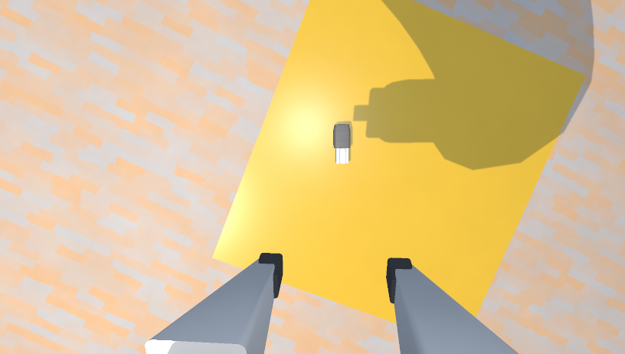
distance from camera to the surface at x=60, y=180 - 41.3cm
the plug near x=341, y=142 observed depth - 40.9cm
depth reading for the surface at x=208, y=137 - 41.4cm
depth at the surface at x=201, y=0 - 39.7cm
